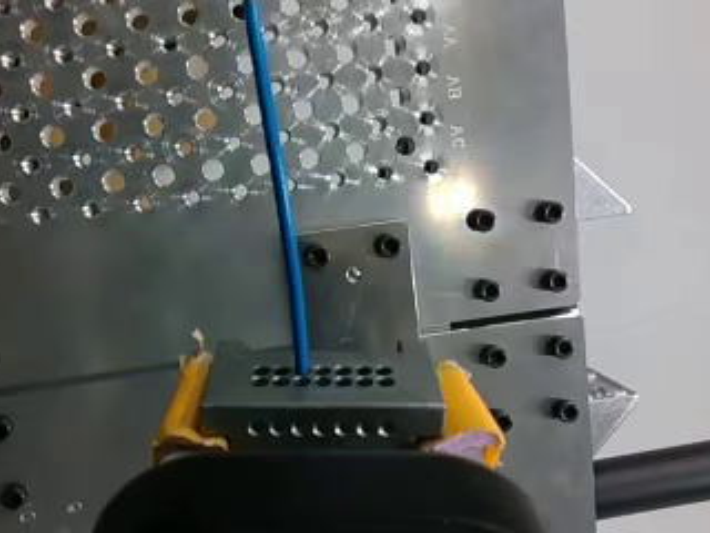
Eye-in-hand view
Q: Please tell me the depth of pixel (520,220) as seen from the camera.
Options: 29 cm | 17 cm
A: 29 cm
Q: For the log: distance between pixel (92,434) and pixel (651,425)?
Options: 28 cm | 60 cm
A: 28 cm
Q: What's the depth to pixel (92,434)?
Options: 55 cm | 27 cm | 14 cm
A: 27 cm
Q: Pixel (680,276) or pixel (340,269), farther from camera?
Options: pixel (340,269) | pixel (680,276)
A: pixel (680,276)
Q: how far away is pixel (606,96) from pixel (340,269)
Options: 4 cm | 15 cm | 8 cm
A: 15 cm
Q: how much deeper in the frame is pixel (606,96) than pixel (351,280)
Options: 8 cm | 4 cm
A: 4 cm
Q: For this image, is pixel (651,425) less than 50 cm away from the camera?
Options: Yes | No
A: Yes
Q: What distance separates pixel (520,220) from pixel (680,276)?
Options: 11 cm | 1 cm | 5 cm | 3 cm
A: 11 cm
